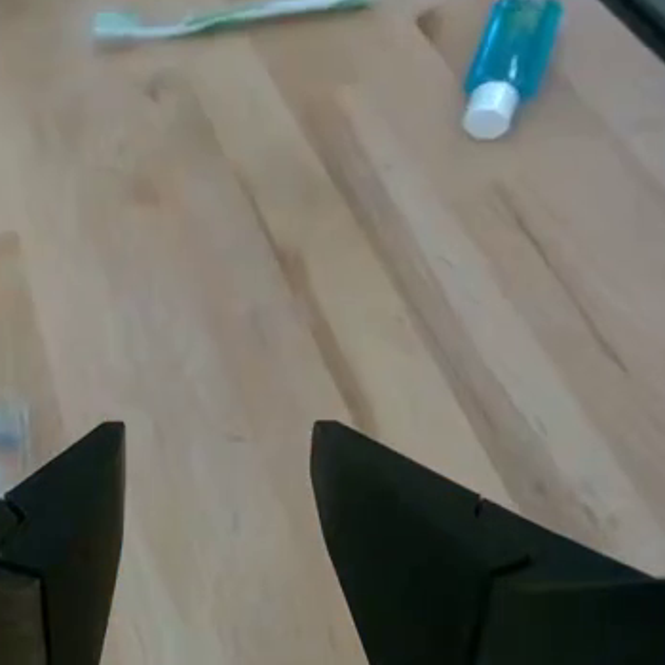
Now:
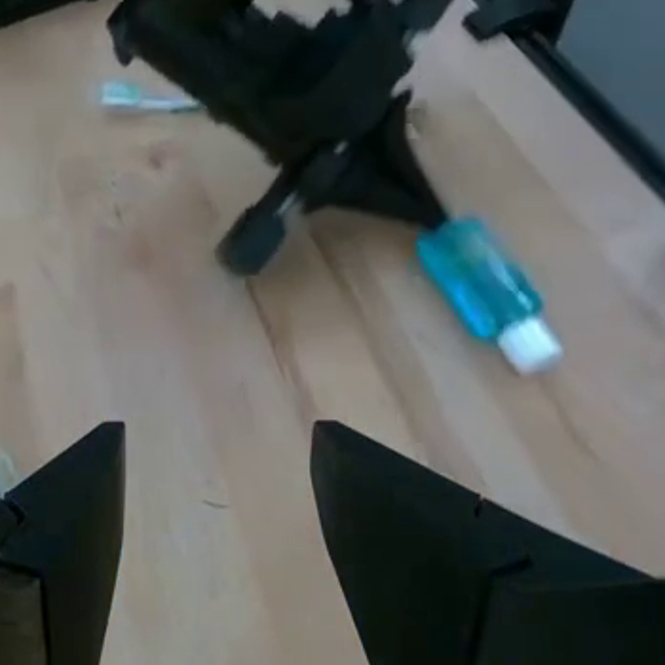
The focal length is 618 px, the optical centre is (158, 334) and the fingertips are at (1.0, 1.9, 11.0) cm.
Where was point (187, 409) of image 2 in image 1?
[199, 342]
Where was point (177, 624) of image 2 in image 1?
[200, 557]
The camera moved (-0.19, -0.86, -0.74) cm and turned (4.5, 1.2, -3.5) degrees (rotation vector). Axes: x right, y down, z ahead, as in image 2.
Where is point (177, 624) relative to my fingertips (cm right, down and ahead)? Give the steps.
In image 1: (200, 557)
Lens distortion: small
Corrected for the turn = (200, 557) rotated by (-4.5, -1.2, 3.5) degrees = (173, 615)
Disparity in y = 615 - 624 = -9 px, too small to triangulate
Depth ≈ 28.4 cm
Right of the camera = (x - centre x) · depth / focal length = (177 - 158) · 28.4 / 618 = 0.9 cm
Down from the camera = (y - centre y) · depth / focal length = (624 - 334) · 28.4 / 618 = 13.3 cm
From the fingertips = (right, down, depth) - fingertips = (0.9, 13.3, 28.4) - (1.0, 1.9, 11.0) = (-0.1, 11.4, 17.4) cm
Is that point where the fingertips would close? no
